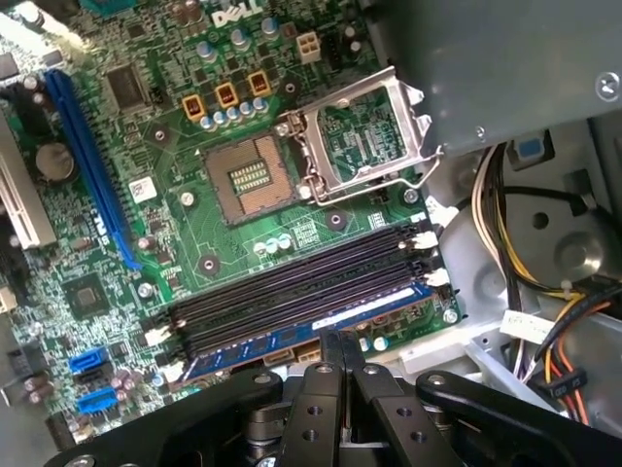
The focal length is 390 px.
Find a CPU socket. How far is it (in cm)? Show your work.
Position in the image: (251, 177)
Edges: (237, 143), (263, 213)
Size in pixels = √((263 - 237)² + (213 - 143)²) = 75 px
Actual size ≈ 4.0 cm
Depth = focal length × actual size / size in pixels = 390 × 4.0 / 75 = 20.8 cm
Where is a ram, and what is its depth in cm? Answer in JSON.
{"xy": [311, 329], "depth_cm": 19.5}
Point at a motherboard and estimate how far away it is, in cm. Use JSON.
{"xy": [195, 243], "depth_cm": 21.2}
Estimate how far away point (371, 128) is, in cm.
20.7
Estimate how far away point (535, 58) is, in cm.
10.2
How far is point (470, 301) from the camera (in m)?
0.228
